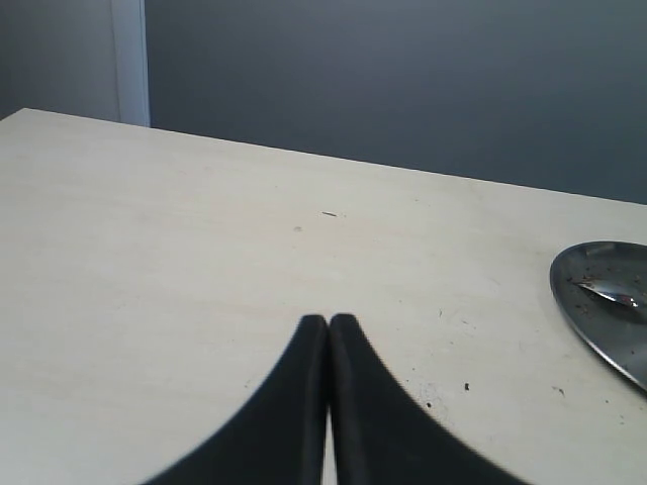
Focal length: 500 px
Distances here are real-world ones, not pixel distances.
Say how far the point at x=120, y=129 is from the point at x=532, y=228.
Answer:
56.5 centimetres
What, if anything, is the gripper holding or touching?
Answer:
Nothing that can be seen.
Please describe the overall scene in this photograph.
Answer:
A pale, light-coloured tabletop with a few small dark marks fills most of the view, with a dark grey-blue background beyond its far edge. At the right edge, a dark, round, shallow dish is partly visible with a shiny object on it. Dark, pointed gripper fingers extend upward from the bottom centre.
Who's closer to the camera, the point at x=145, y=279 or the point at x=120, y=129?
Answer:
the point at x=145, y=279
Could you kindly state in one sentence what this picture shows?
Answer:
The picture shows a dark gripper in front of a mostly bare, pale tabletop, with a dark round dish bearing a shiny item partly in view on the right.
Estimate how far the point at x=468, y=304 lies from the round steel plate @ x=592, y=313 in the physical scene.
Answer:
11.7 centimetres
